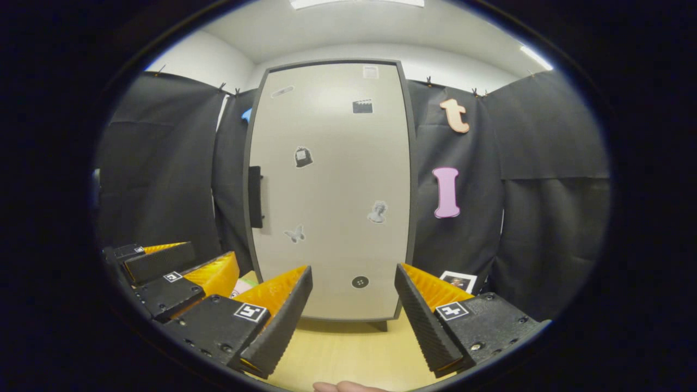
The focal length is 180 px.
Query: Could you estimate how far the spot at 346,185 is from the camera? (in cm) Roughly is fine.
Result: 33 cm
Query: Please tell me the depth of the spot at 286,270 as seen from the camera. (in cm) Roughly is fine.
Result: 35 cm
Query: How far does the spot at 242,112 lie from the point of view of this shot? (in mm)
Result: 837 mm
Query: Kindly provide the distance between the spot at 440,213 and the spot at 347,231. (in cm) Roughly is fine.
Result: 69 cm
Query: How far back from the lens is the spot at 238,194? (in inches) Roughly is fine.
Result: 35 in
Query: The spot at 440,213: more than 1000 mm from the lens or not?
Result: nope
